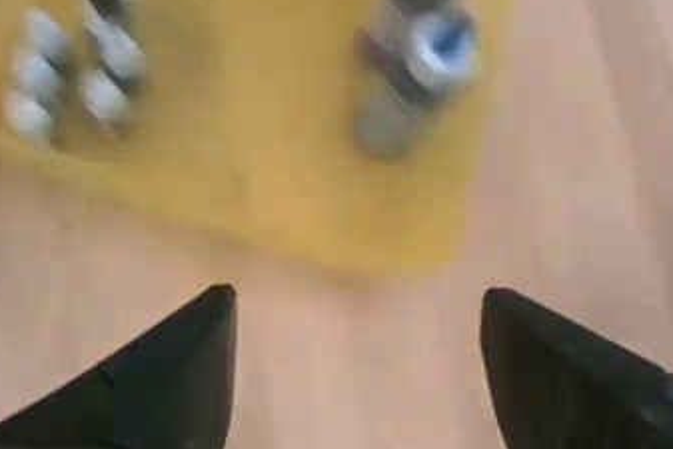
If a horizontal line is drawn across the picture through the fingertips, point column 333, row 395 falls below it.
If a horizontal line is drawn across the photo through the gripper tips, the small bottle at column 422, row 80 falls above it.
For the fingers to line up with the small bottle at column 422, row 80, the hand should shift 4 cm right.
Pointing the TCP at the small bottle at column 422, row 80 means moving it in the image up.
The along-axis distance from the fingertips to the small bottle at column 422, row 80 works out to 19 cm.
